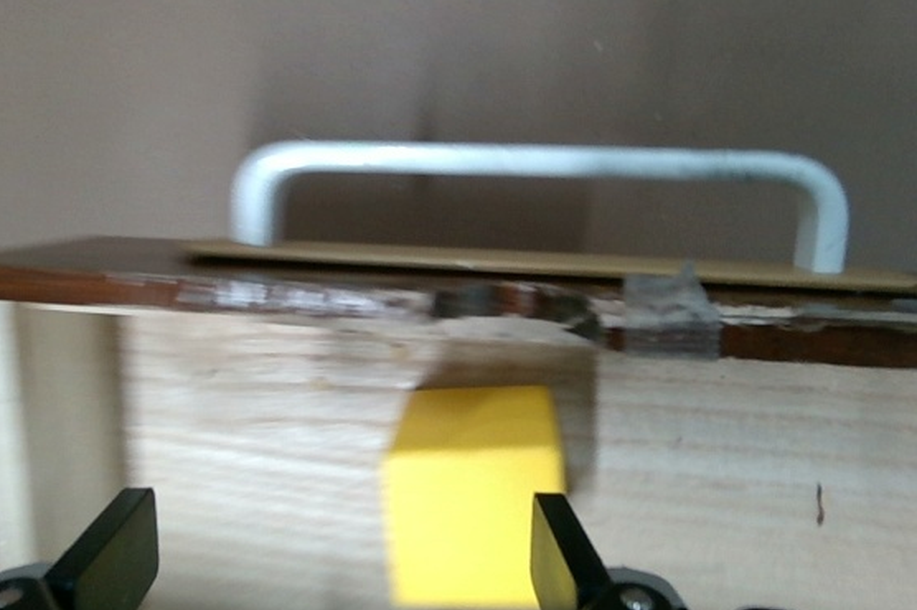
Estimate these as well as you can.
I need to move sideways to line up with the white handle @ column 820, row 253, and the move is 12cm to the right.
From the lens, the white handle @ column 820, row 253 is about 17cm away.
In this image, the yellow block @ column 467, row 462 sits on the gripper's right.
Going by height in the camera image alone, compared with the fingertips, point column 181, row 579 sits lower.
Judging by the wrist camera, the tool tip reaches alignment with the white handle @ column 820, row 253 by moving up.
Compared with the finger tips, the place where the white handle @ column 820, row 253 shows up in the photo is higher.
